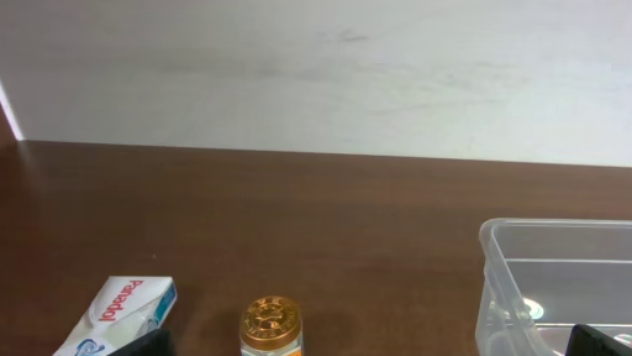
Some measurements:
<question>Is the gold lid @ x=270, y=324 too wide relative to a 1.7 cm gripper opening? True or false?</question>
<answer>true</answer>
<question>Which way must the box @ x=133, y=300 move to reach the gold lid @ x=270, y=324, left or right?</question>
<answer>right</answer>
